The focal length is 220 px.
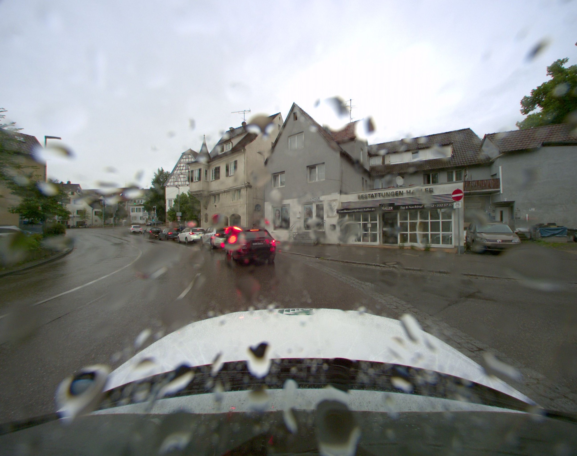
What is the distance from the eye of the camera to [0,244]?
912cm

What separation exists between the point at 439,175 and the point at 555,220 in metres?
8.59

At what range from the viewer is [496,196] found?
735 inches

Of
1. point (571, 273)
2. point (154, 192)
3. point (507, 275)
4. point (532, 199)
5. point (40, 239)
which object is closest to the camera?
point (507, 275)

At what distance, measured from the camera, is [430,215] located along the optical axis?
1211 cm

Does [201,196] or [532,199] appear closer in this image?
[532,199]

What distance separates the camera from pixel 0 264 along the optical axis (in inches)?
330

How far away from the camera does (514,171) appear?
17.7 metres

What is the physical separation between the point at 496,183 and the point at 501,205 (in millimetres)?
2273

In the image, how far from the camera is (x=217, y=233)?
14.4 meters

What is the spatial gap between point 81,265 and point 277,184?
558 inches

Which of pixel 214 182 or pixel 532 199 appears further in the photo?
pixel 214 182

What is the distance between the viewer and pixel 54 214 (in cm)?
1261

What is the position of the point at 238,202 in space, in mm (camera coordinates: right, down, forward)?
(-5813, -2570, 23097)

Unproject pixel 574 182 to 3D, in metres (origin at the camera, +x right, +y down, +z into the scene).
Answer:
(20.97, -3.21, 16.04)

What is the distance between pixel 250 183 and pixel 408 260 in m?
17.2

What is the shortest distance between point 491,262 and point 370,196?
7.25 m

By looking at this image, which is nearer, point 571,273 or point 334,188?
point 571,273

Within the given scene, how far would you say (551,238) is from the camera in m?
14.8

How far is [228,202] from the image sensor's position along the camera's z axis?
24.3 metres

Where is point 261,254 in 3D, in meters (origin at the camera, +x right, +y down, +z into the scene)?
(-1.19, 1.06, 8.29)

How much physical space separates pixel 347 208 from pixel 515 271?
8778mm

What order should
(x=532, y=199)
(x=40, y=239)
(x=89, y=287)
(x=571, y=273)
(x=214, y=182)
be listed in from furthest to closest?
(x=214, y=182)
(x=532, y=199)
(x=40, y=239)
(x=571, y=273)
(x=89, y=287)
